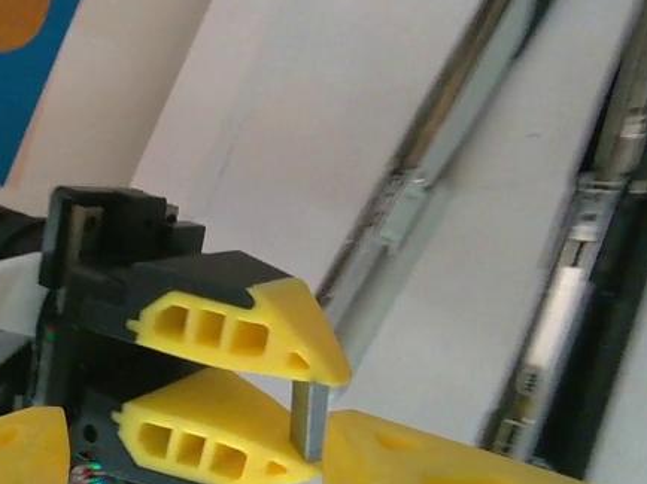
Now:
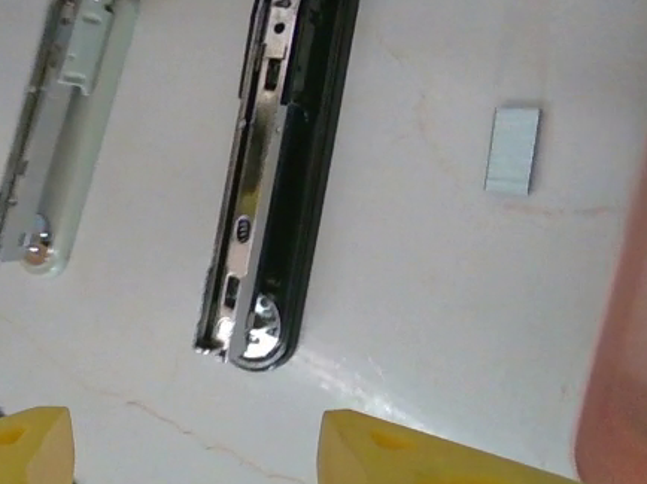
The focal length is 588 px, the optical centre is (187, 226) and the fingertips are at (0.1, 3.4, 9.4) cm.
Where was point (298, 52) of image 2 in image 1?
[609, 239]
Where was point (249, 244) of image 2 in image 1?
[536, 397]
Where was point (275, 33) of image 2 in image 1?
[585, 221]
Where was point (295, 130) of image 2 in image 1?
[597, 305]
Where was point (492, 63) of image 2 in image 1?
out of view
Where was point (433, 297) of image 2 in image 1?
out of view
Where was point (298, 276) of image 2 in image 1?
[584, 439]
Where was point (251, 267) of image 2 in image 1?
[536, 417]
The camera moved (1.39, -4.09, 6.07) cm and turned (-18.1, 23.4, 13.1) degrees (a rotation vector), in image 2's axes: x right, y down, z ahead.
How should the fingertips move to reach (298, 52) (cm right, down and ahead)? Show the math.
Match in image 1: (609, 239)
Lens distortion: small
Corrected for the turn = (609, 239) rotated by (18.1, -23.4, -13.1) degrees = (303, 0)
Parallax in y = 0 - 52 = -52 px
Pixels from centre = 0 - 226 = -226 px
Depth = (focal length · move down - pixels from centre · move ahead) / parallax = (588 · (-4.09) - (-226) · 6.07) / (-52) = (-2404.92 - (-1371.82)) / (-52) = -1033.1 / (-52) = 19.9 cm
Right of the camera = (x - centre x) · depth / focal length = (298 - 187) · 19.9 / 588 = 3.8 cm
Down from the camera = (y - centre y) · depth / focal length = (52 - 226) · 19.9 / 588 = -5.9 cm
From the fingertips = (right, down, depth) - fingertips = (3.8, -5.9, 19.9) - (0.1, 3.4, 9.4) = (3.7, -9.3, 10.5) cm
Between the fingers? no
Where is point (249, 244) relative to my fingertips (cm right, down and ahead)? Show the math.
Match in image 1: (536, 397)
Lens distortion: small
Corrected for the turn = (536, 397) rotated by (18.1, -23.4, -13.1) degrees = (263, 151)
Parallax in y = 151 - 244 = -93 px
Pixels from centre = 151 - 226 = -75 px
Depth = (focal length · move down - pixels from centre · move ahead) / parallax = (588 · (-4.09) - (-75) · 6.07) / (-93) = (-2404.92 - (-455.25)) / (-93) = -1949.67 / (-93) = 21.0 cm
Right of the camera = (x - centre x) · depth / focal length = (249 - 187) · 21.0 / 588 = 2.2 cm
Down from the camera = (y - centre y) · depth / focal length = (244 - 226) · 21.0 / 588 = 0.6 cm
From the fingertips = (right, down, depth) - fingertips = (2.2, 0.6, 21.0) - (0.1, 3.4, 9.4) = (2.1, -2.8, 11.6) cm
Between the fingers? no
